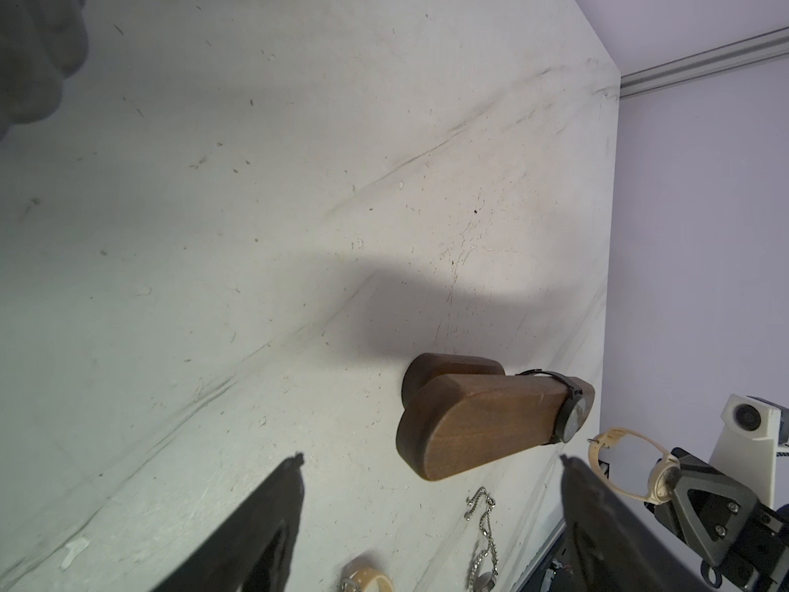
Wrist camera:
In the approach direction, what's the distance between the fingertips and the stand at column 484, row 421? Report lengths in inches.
3.0 in
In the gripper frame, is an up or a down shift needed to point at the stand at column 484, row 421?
down
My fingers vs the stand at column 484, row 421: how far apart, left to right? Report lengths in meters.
right: 0.027 m
